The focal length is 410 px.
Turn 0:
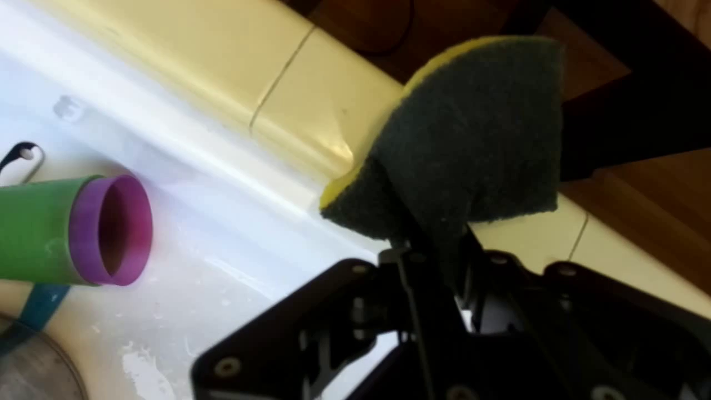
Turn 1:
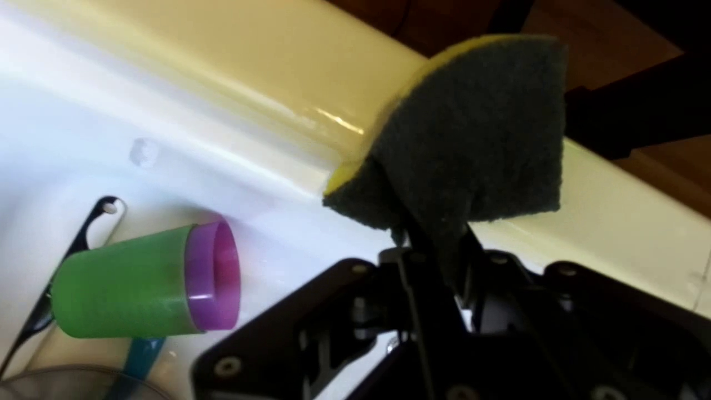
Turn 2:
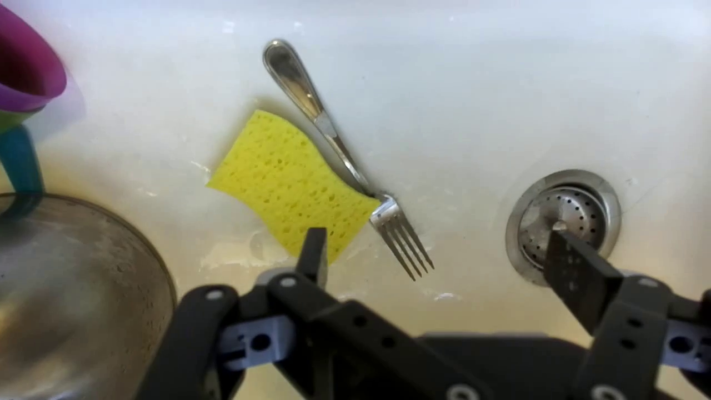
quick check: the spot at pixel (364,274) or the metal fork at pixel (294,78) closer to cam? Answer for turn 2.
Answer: metal fork at pixel (294,78)
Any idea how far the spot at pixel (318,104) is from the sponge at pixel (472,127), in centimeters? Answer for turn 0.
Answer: 7.1
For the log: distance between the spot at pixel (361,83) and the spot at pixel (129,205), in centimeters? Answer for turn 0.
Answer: 22.6
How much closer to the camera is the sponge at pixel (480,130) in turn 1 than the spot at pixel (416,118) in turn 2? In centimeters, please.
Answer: 20.2
